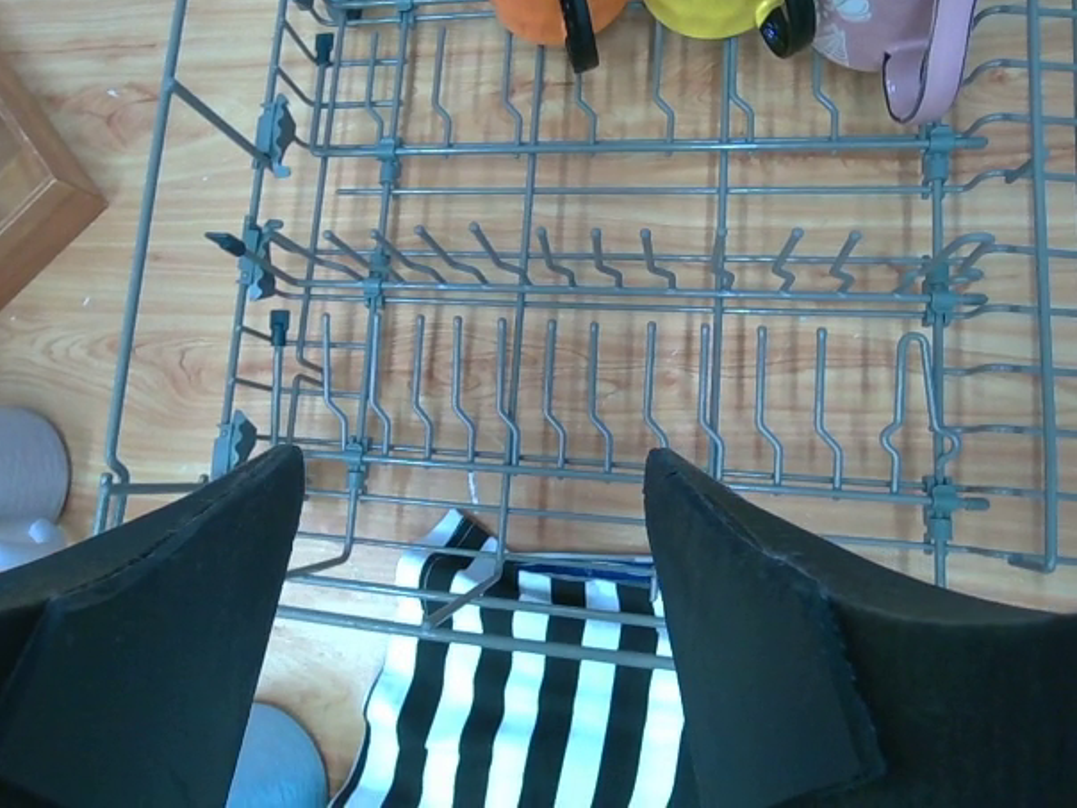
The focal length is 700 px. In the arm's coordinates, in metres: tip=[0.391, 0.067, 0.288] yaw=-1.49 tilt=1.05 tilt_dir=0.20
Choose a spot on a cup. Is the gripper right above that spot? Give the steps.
Cup: at (896, 9)
Spot straight below the gripper: (583, 485)
Offset right in the picture ≈ 0.158 m
Offset up in the picture ≈ 0.214 m
Picture right, in the arm's axes = (cos(yaw), sin(yaw)) = (cos(-1.49), sin(-1.49)) = (0.081, -0.997)
Picture up, in the arm's axes = (-sin(yaw), cos(yaw)) = (0.997, 0.081)
Move = offset right × picture right + offset up × picture up = 0.158 × (0.081, -0.997) + 0.214 × (0.997, 0.081) = (0.226, -0.140) m
New position = tip + move = (0.391, 0.067) + (0.226, -0.140) = (0.617, -0.073) m
Distance to move = √(0.226² + (-0.140)²) = 0.266 m
Lined up (within 0.02 m)? 0.266 ≥ 0.02, so no
